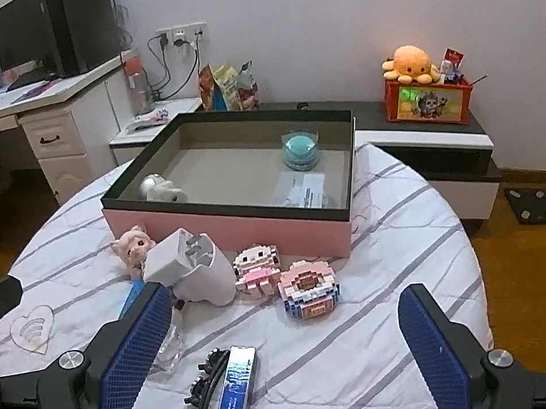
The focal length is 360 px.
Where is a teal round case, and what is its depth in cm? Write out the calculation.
Position in the image: (300, 148)
Edges: (282, 151), (319, 151)
Apparent size = 319 − 282 = 37 px
Real size ≈ 4.9 cm
Depth = focal length × real size / apparent size = 360 × 4.9 / 37 = 47.7 cm
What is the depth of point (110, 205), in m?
0.374
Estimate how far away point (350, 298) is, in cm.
30.2
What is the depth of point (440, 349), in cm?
8.2
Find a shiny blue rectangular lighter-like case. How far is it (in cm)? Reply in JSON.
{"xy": [236, 394], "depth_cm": 22.6}
